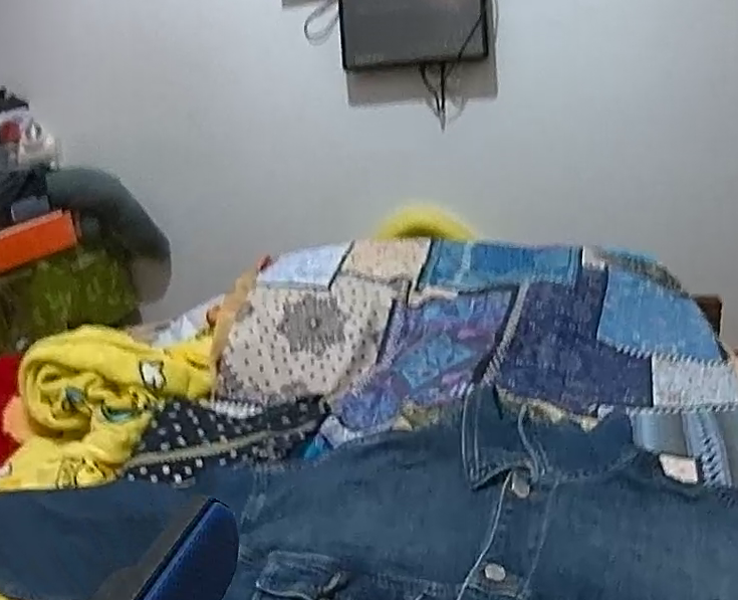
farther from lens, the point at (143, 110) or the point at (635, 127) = The point at (143, 110).
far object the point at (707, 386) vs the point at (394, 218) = The point at (394, 218).
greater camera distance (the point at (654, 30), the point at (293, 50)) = The point at (293, 50).
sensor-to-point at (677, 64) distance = 143 cm.
